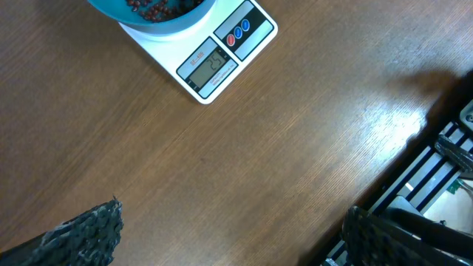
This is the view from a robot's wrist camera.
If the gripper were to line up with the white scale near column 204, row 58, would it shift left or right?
Left
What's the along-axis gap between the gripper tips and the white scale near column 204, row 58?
26.6 cm
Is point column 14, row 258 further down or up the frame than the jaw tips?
Down
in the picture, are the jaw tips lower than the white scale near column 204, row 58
Yes
